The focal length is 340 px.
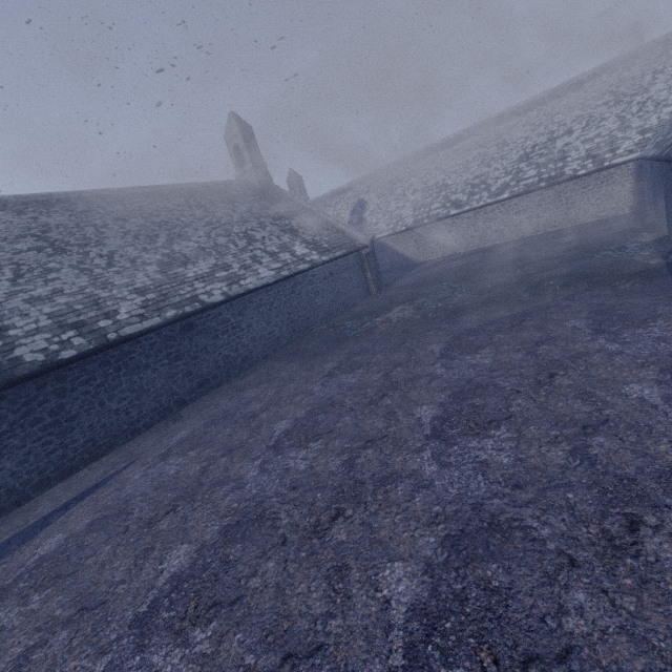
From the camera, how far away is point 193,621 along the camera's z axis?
153 inches

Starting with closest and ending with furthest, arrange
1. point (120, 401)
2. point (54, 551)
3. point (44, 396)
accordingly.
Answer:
point (54, 551) < point (44, 396) < point (120, 401)

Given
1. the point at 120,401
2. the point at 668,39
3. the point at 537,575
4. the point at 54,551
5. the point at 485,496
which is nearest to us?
the point at 537,575

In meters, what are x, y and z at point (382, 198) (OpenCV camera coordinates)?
(4.32, -12.67, 31.08)

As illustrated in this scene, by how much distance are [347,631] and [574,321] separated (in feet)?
26.9

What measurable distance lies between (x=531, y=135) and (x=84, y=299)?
28.4m

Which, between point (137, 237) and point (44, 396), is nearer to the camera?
point (44, 396)

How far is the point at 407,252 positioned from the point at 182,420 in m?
23.2

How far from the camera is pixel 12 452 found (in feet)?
26.4

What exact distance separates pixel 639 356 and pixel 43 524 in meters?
12.1

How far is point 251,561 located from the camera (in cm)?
445

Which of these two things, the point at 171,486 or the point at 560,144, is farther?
the point at 560,144

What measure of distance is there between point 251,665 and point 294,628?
48 cm

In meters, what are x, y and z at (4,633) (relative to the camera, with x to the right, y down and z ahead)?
(-4.53, 4.07, 4.59)

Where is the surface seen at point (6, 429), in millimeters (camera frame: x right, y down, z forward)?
(-7845, 2240, 8008)

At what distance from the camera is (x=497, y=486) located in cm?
435

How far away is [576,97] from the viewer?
2267cm

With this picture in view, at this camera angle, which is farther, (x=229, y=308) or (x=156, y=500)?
(x=229, y=308)

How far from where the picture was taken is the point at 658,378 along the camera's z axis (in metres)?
5.34

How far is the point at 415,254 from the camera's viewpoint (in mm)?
28062

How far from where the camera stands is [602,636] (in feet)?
8.79

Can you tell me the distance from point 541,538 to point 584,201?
23810mm

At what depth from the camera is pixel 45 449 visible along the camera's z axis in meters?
8.52
